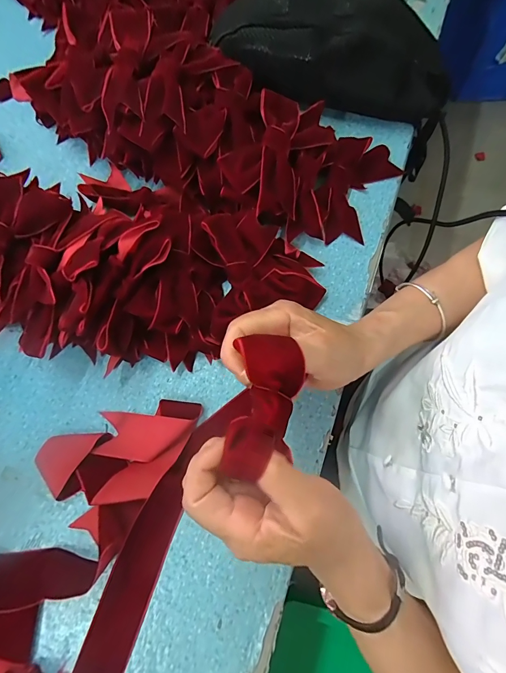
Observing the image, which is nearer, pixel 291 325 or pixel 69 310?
pixel 291 325

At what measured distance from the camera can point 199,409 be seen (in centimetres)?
32.8

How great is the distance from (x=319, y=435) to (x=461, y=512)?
0.130 metres

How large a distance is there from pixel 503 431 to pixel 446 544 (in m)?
0.079

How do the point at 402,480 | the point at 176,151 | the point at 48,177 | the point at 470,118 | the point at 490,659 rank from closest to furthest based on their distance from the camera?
the point at 490,659, the point at 402,480, the point at 176,151, the point at 48,177, the point at 470,118

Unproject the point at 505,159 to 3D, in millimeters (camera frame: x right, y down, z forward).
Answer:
(886, -625, 1113)

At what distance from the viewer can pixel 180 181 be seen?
33.9 centimetres

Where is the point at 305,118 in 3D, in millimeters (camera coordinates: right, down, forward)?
(56, -227, 336)

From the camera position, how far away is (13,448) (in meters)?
0.338

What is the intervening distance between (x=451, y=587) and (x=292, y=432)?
0.152 metres

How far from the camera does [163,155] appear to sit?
327 millimetres

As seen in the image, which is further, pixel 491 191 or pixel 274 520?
pixel 491 191

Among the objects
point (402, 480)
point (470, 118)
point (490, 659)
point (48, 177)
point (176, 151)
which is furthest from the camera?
point (470, 118)

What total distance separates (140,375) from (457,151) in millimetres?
1305

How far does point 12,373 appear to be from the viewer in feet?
1.152

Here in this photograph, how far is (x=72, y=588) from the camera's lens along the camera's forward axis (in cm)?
28.2

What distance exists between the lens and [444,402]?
0.241m

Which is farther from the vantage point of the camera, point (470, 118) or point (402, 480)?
point (470, 118)

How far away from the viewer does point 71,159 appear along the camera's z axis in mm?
393

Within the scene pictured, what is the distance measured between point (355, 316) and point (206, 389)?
163mm

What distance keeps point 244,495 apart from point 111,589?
0.565ft

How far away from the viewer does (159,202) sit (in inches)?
14.19

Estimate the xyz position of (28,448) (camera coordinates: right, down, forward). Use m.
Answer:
(-0.204, 0.100, 0.338)
